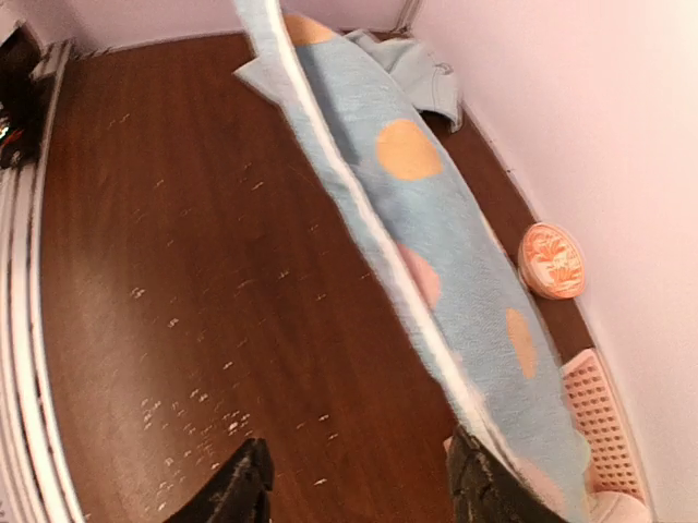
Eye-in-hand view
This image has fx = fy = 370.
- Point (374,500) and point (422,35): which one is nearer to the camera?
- point (374,500)
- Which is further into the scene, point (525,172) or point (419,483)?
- point (525,172)
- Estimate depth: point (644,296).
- around 0.422 m
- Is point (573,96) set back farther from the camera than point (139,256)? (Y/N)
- Y
